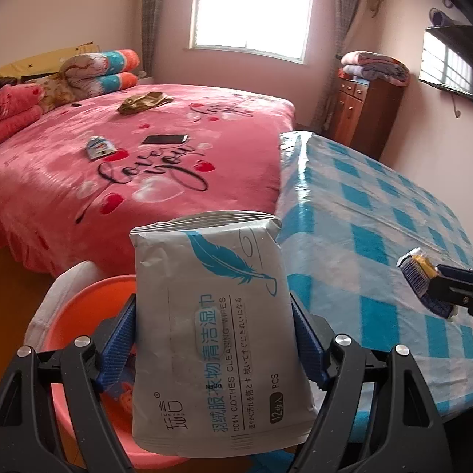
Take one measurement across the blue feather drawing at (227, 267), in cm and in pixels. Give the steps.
Real size ~ 1.3 cm
Edge pixels: (223, 276), (235, 252)
Size in pixels = sqrt((235 - 223)**2 + (276 - 252)**2) = 27 px
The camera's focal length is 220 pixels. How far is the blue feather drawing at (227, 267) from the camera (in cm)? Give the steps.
Distance from the camera = focal length * real size / size in pixels = 220 * 1.3 / 27 = 10.6 cm
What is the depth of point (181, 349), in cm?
8.8
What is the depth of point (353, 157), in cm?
43.2
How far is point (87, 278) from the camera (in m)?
0.317
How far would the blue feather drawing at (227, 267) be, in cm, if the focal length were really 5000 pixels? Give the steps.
Distance from the camera = focal length * real size / size in pixels = 5000 * 1.3 / 27 = 240.7 cm
